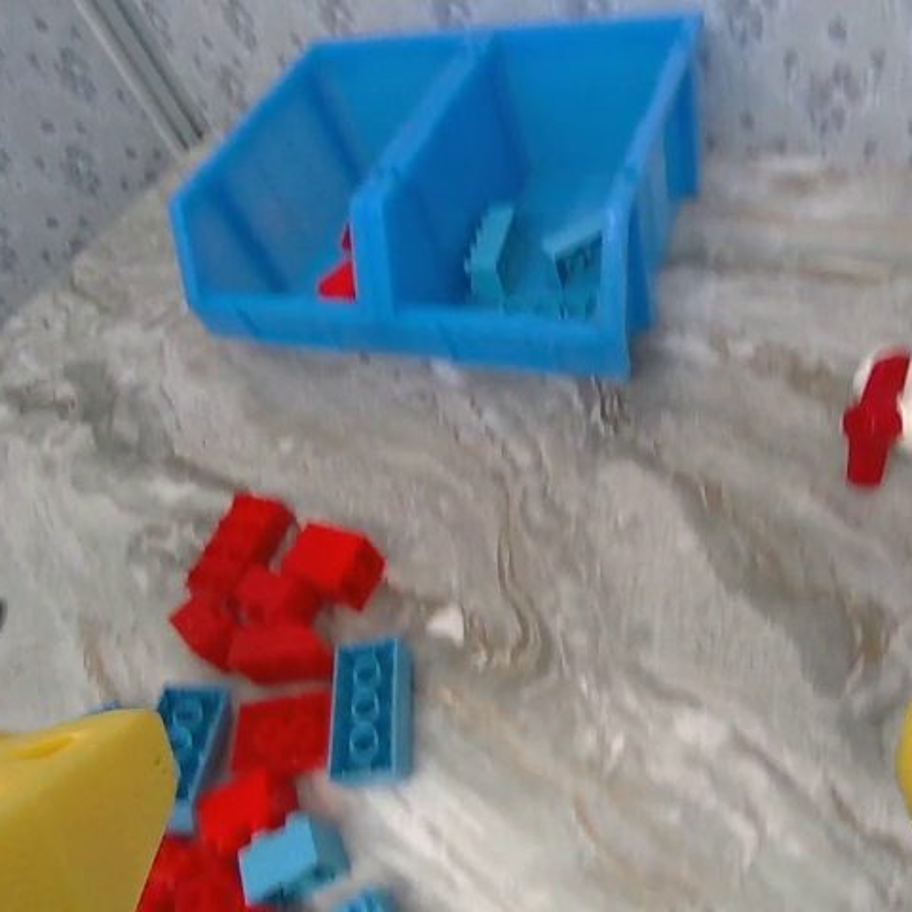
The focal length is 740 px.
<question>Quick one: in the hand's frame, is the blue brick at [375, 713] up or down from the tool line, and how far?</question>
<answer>Down: 17.7 cm.</answer>
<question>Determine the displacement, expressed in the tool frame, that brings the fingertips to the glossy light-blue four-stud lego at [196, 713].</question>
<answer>Left: 15.9 cm / down: 19.1 cm / forward: 20.0 cm.</answer>
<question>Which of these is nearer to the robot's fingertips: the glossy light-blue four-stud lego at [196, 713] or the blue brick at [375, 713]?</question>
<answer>The blue brick.</answer>
